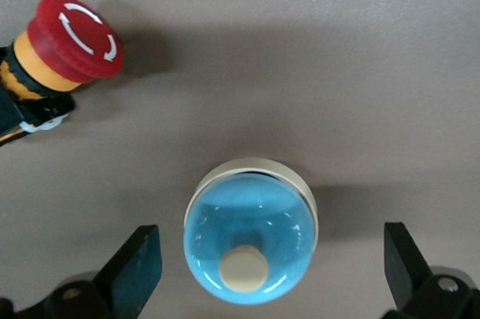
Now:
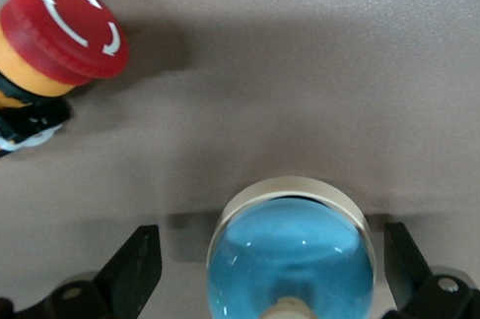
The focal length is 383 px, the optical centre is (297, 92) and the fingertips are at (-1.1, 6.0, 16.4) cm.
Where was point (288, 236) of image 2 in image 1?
[246, 200]
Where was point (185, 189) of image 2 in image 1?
[166, 167]
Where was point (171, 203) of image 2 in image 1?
[154, 178]
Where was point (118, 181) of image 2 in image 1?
[112, 160]
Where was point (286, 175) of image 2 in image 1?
[248, 156]
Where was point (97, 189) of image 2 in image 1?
[94, 167]
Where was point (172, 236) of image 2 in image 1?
[157, 205]
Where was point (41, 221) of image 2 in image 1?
[48, 192]
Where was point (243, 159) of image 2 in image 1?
[214, 143]
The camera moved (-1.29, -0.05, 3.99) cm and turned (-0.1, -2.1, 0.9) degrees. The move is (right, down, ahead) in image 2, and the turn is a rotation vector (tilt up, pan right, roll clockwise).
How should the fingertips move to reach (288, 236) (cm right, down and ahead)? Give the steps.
Match in image 1: (246, 200)
Lens distortion: small
Corrected for the turn = (246, 200) rotated by (0.1, 2.1, -0.9) degrees = (262, 200)
Disparity in y = 200 - 236 = -36 px
Pixels from centre = 200 - 92 = 108 px
Depth = (focal length × move down - pixels from centre × move ahead) / disparity = (383 × (-0.05) - 108 × 3.99) / (-36) = (-19.15 - 430.92) / (-36) = -450.07 / (-36) = 12.5 cm
Right of the camera = (x - centre x) × depth / focal length = (288 - 297) × 12.5 / 383 = -0.3 cm
Down from the camera = (y - centre y) × depth / focal length = (236 - 92) × 12.5 / 383 = 4.7 cm
Offset = (right, down, depth) - fingertips = (-0.3, 4.7, 12.5) - (-1.1, 6.0, 16.4) = (0.8, -1.3, -3.9) cm
Between the fingers? maybe
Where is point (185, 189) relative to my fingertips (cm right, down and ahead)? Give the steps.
Match in image 1: (166, 167)
Lens distortion: small
Corrected for the turn = (166, 167) rotated by (0.1, 2.1, -0.9) degrees = (183, 167)
Disparity in y = 167 - 189 = -22 px
Pixels from centre = 167 - 92 = 75 px
Depth = (focal length × move down - pixels from centre × move ahead) / disparity = (383 × (-0.05) - 75 × 3.99) / (-22) = (-19.15 - 299.25) / (-22) = -318.4 / (-22) = 14.5 cm
Right of the camera = (x - centre x) × depth / focal length = (185 - 297) × 14.5 / 383 = -4.2 cm
Down from the camera = (y - centre y) × depth / focal length = (189 - 92) × 14.5 / 383 = 3.7 cm
Offset = (right, down, depth) - fingertips = (-4.2, 3.7, 14.5) - (-1.1, 6.0, 16.4) = (-3.1, -2.3, -1.9) cm
Between the fingers? no
